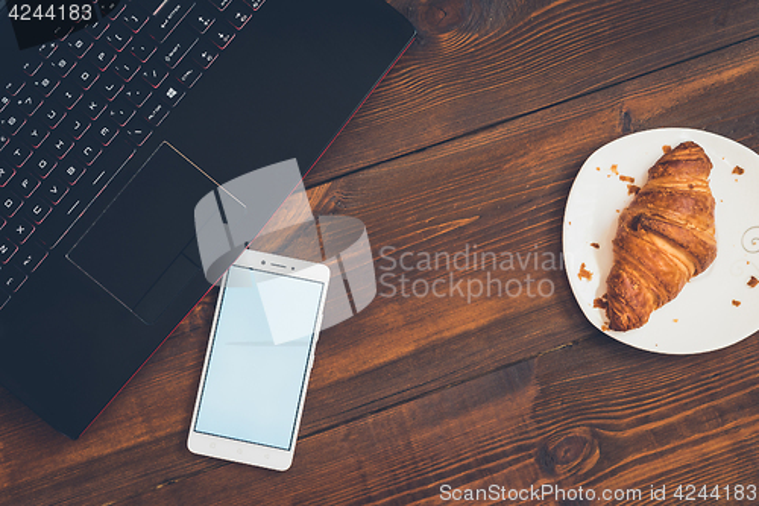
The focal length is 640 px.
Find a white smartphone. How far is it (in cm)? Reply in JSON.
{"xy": [258, 360], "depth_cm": 45.4}
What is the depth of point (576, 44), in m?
0.465
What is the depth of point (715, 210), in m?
0.453
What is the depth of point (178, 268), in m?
0.401
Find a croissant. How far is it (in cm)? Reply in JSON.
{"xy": [662, 237], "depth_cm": 43.3}
